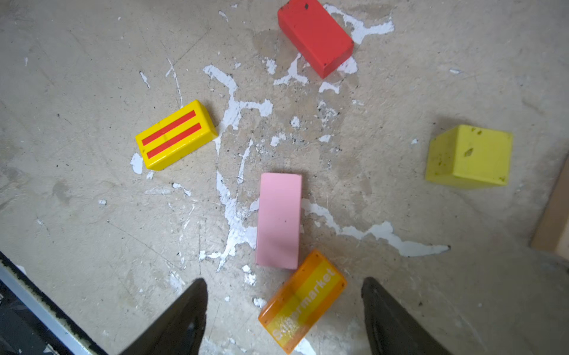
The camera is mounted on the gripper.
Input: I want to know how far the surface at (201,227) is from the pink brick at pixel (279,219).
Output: 6.6 centimetres
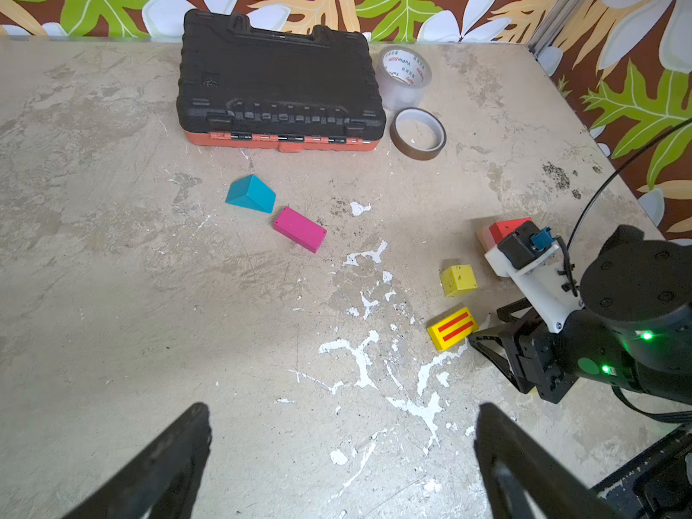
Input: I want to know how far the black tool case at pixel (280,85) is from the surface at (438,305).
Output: 33.6 centimetres
